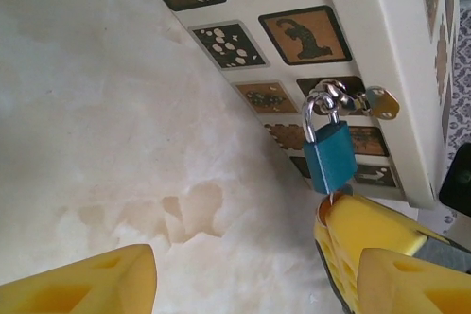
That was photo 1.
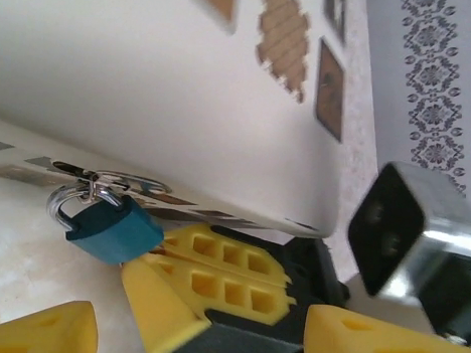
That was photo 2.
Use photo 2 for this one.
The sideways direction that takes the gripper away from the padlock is right.
